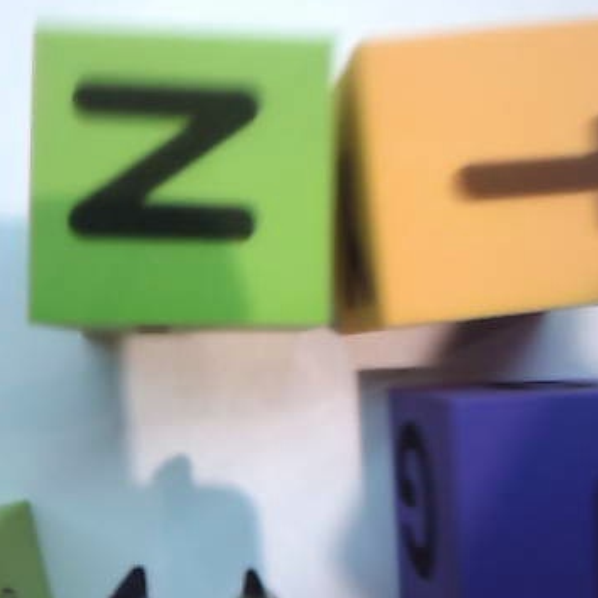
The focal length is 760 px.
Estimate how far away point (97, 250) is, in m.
0.13
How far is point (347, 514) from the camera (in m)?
0.18
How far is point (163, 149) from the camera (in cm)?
12.8
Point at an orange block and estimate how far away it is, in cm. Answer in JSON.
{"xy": [495, 156], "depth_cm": 13.2}
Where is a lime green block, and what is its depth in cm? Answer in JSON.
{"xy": [240, 257], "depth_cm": 12.8}
